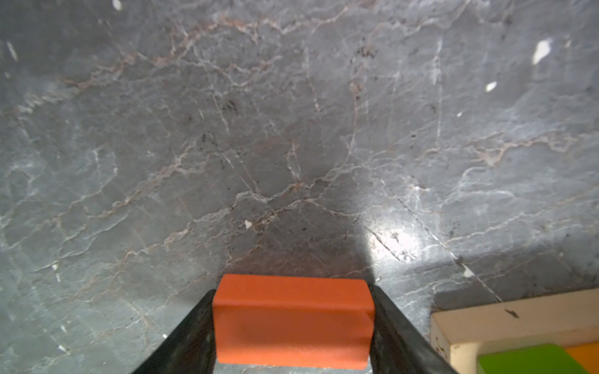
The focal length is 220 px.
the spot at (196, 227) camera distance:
88 mm.
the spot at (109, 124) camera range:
75 mm.
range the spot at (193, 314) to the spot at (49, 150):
77 mm.
